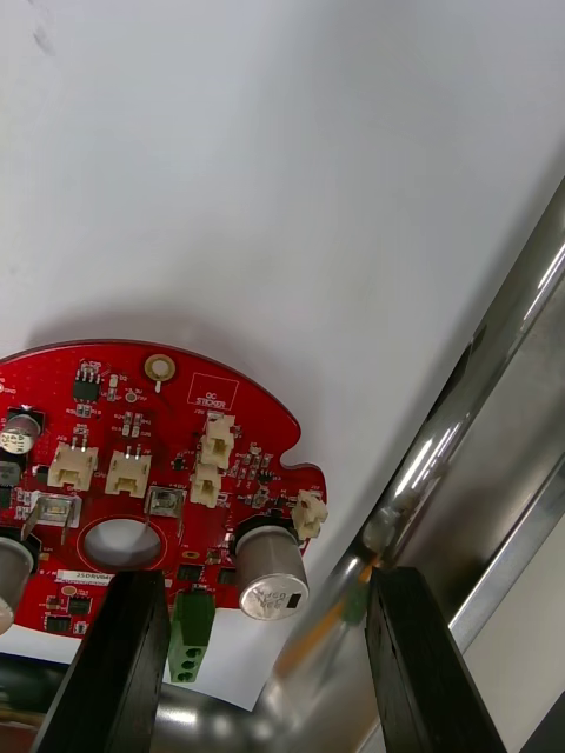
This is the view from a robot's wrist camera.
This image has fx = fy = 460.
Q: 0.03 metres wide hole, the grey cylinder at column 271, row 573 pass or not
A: yes
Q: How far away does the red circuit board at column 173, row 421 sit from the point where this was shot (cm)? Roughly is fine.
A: The depth is 10 centimetres.
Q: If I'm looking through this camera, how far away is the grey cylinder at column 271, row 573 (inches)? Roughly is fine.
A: It's about 4 inches away.
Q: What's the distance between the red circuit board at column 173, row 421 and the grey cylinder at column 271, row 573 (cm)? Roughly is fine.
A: Estimated: 4 centimetres.
